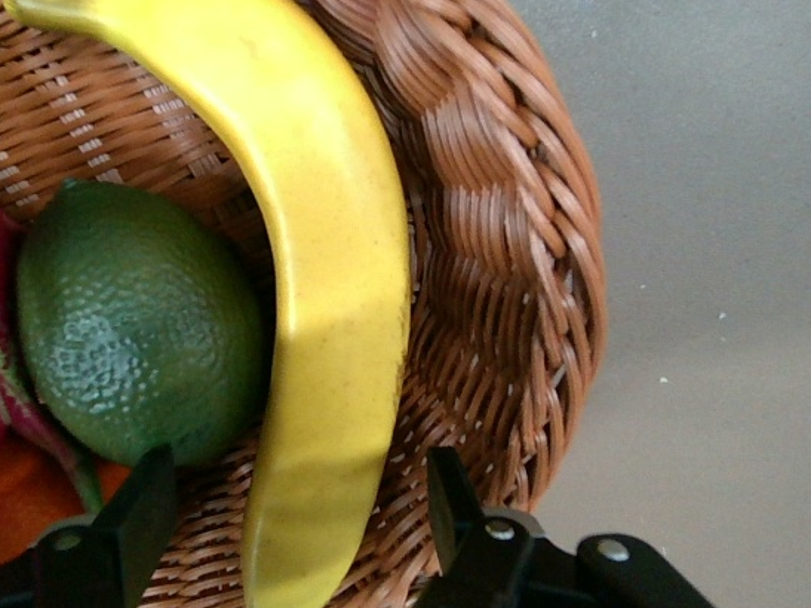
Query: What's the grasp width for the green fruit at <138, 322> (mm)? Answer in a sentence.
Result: Side to side, the width of the green fruit at <138, 322> is about 60 mm.
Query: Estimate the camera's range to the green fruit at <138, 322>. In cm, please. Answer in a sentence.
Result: The green fruit at <138, 322> appears at a camera distance of 13.6 cm.
